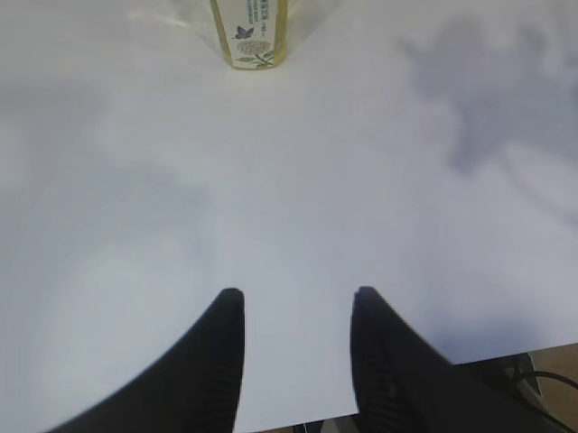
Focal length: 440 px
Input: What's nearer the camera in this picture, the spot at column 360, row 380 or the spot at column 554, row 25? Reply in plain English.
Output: Pretty sure it's the spot at column 360, row 380.
